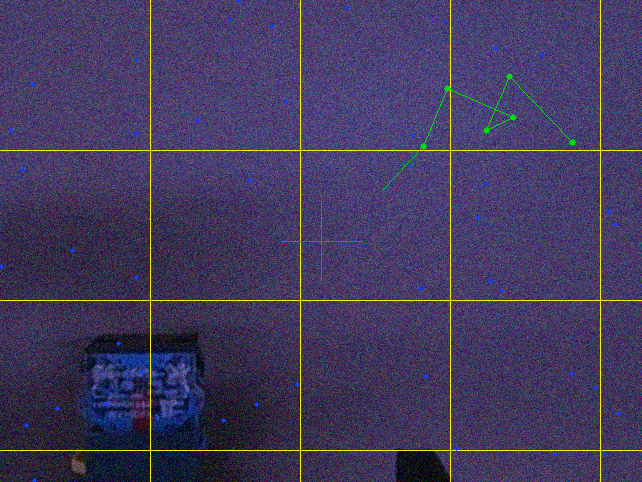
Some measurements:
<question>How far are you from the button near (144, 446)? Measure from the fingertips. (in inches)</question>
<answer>2.1 inches away.</answer>
